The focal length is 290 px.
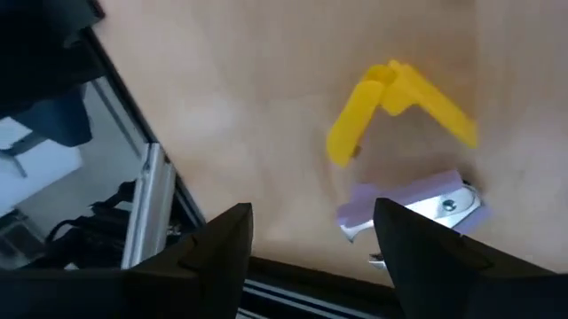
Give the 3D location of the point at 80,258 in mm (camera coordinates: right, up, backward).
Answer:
(-250, -118, -348)

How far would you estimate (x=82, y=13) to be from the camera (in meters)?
0.151

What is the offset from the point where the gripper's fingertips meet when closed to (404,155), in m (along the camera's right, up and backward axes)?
(0.037, 0.021, -0.007)

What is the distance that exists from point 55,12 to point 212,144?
0.113m

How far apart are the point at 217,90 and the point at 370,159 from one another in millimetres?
82

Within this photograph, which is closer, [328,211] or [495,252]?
[495,252]

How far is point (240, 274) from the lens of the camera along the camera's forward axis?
8.7cm

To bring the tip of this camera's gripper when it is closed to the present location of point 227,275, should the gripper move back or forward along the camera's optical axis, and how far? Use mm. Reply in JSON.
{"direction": "back", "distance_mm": 35}

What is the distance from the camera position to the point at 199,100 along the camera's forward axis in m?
0.156

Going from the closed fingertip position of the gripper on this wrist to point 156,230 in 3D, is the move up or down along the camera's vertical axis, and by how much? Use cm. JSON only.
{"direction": "down", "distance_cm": 3.1}

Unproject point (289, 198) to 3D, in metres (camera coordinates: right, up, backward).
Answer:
(0.003, -0.021, -0.165)

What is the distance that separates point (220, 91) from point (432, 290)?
0.122 m

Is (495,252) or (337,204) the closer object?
(495,252)

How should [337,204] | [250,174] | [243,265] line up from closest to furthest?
[243,265] < [337,204] < [250,174]

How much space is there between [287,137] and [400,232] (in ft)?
0.238

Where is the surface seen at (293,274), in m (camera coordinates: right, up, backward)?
(0.006, -0.079, -0.201)

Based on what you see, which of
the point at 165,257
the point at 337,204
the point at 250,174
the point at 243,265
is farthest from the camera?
the point at 250,174

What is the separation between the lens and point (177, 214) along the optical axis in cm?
22.0

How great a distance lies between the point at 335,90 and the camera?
0.115 meters

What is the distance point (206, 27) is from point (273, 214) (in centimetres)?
11.1

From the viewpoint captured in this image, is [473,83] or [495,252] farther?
[473,83]

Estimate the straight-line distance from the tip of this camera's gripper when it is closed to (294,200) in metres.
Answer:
0.055

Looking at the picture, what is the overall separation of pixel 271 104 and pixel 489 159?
0.089 meters

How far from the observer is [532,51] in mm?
80

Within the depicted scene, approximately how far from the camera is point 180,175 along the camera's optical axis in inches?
8.19

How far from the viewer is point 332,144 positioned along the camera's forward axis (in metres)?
0.109

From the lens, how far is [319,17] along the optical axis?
103mm
